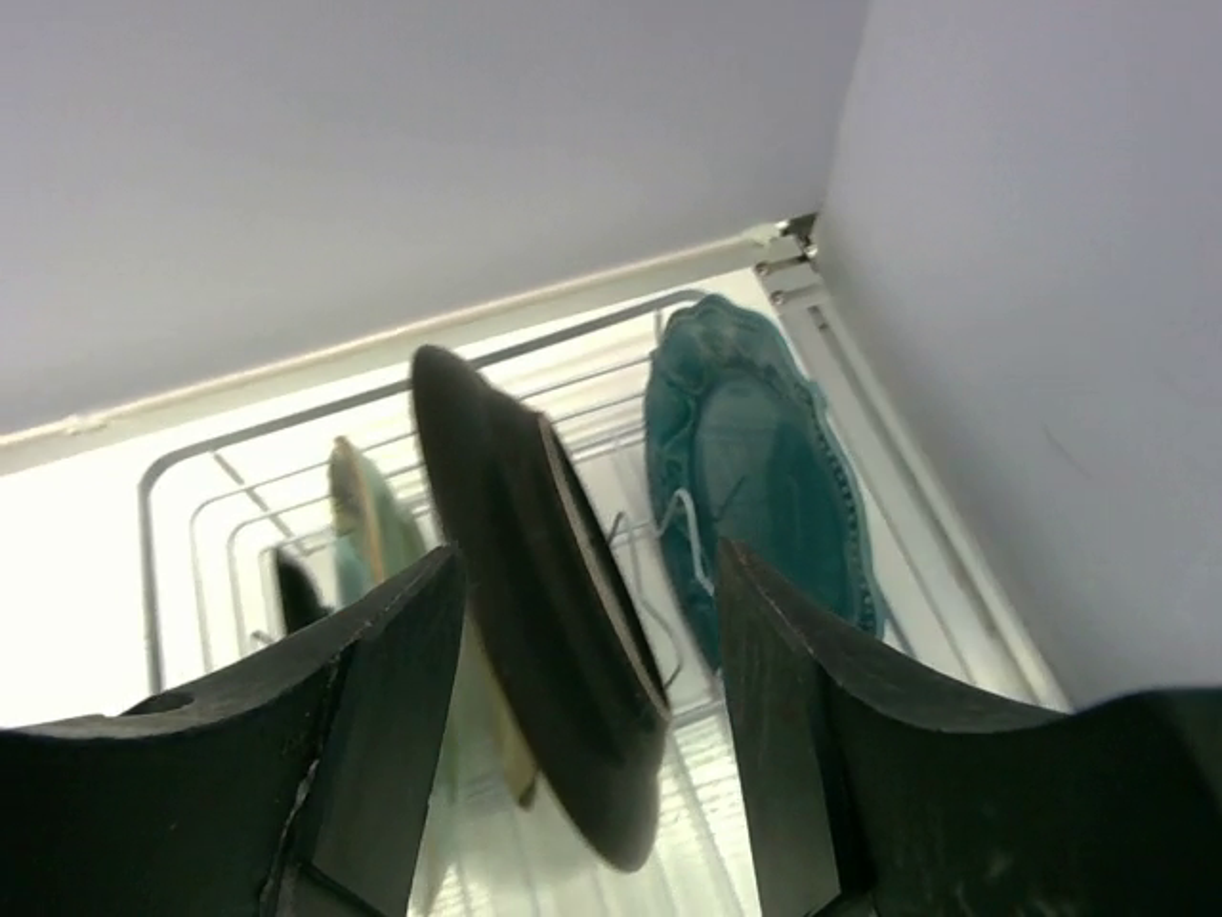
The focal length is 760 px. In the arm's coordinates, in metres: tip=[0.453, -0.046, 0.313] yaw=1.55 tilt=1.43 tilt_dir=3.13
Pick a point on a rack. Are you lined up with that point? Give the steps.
Rack: at (711, 761)
Going straight down, the gripper lands at: (612, 662)
Error right in the image ~ 0.037 m
Error up in the image ~ 0.013 m (measured in the arm's xy plane; from this camera angle, the point appears below the landing spot)
Image right, in the arm's axes = (cos(yaw), sin(yaw)) = (cos(1.55), sin(1.55)) = (0.021, 1.000)
Image up, in the arm's axes = (-sin(yaw), cos(yaw)) = (-1.000, 0.021)
Move = error right * image right + error up * image up = 0.037 * (0.021, 1.000) + 0.013 * (-1.000, 0.021) = (-0.012, 0.037) m
Target = tip + move = (0.453, -0.046) + (-0.012, 0.037) = (0.441, -0.009) m
Length of the move = sqrt((-0.012)**2 + 0.037**2) = 0.039 m
Lined up (within 0.02 m)? 0.039 >= 0.02, so no
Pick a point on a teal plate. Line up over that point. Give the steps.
Teal plate: at (755, 478)
Going straight down, the gripper lands at: (612, 662)
Error right in the image ~ 0.060 m
Error up in the image ~ 0.114 m
Image right, in the arm's axes = (cos(yaw), sin(yaw)) = (cos(1.55), sin(1.55)) = (0.021, 1.000)
Image up, in the arm's axes = (-sin(yaw), cos(yaw)) = (-1.000, 0.021)
Move = error right * image right + error up * image up = 0.060 * (0.021, 1.000) + 0.114 * (-1.000, 0.021) = (-0.113, 0.062) m
Target = tip + move = (0.453, -0.046) + (-0.113, 0.062) = (0.340, 0.016) m
Length of the move = sqrt((-0.113)**2 + 0.062**2) = 0.129 m
Lined up already (within 0.02 m)? 0.129 >= 0.02, so no
